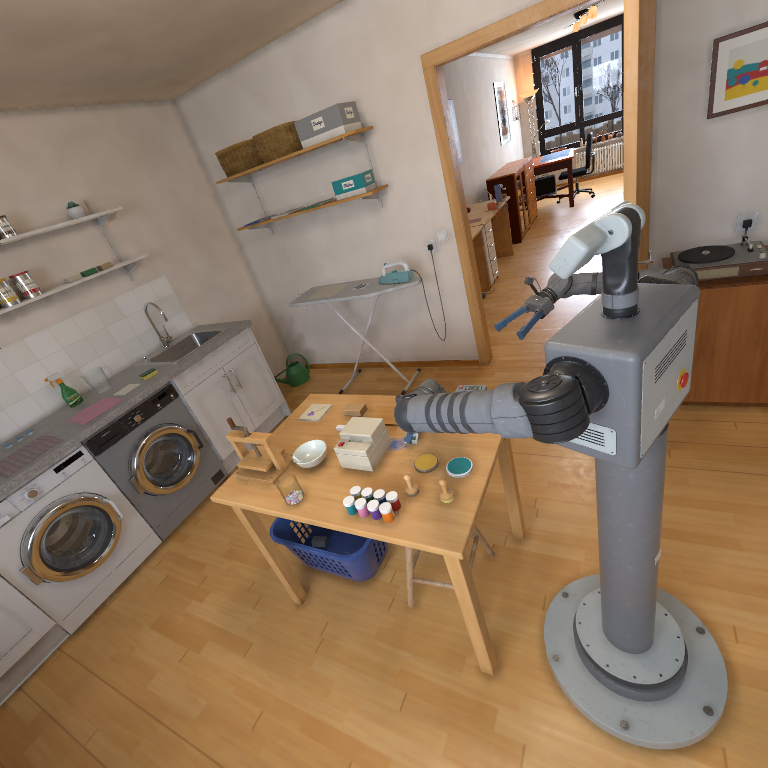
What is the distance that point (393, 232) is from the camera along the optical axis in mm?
3070

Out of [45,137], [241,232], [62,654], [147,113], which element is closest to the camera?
[62,654]

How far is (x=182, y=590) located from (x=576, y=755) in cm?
196.6

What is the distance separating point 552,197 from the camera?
716.8 cm

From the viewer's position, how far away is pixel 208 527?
103.67 inches

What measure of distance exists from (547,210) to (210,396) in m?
6.758

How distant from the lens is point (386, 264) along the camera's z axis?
9.615 ft

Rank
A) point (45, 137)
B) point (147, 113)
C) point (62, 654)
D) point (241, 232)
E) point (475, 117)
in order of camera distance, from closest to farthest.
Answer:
point (62, 654) < point (45, 137) < point (147, 113) < point (241, 232) < point (475, 117)

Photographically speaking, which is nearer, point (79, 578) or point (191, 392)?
point (79, 578)

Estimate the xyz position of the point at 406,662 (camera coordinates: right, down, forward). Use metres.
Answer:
(0.089, 1.099, 1.618)

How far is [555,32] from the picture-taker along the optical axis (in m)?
6.596

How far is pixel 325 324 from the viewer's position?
12.740ft

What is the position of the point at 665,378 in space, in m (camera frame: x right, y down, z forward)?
(0.557, -0.011, 0.812)

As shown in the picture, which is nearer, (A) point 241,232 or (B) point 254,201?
(B) point 254,201

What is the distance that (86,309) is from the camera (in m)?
2.728

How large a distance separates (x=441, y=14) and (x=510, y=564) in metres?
2.869

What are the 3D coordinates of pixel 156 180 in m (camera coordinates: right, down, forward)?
(-1.736, -1.553, 3.130)

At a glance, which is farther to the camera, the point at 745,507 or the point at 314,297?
the point at 314,297

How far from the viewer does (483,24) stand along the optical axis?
219.0 centimetres

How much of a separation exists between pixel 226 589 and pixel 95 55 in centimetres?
279.6

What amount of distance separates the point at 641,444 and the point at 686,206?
84.67 inches

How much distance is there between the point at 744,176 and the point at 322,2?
245.8cm

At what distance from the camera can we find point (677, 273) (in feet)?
3.656
